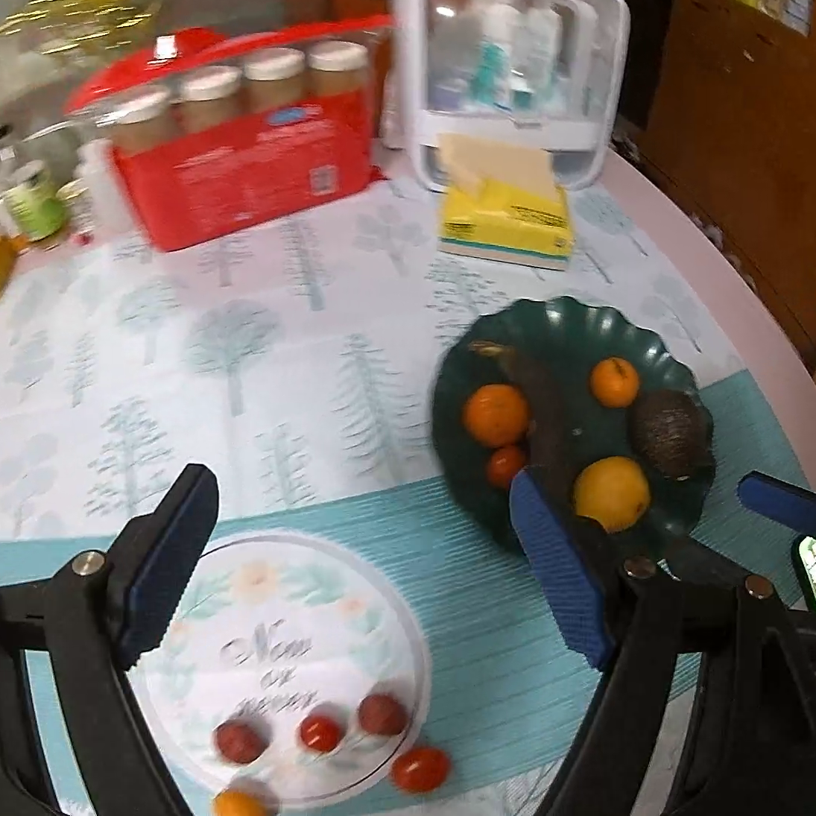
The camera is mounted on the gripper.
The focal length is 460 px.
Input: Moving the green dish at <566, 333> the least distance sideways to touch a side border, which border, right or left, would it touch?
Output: right
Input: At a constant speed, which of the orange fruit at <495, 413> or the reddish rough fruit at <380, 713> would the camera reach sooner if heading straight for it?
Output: the reddish rough fruit
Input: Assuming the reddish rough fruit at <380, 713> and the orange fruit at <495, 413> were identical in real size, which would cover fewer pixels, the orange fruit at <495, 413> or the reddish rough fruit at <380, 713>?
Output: the orange fruit
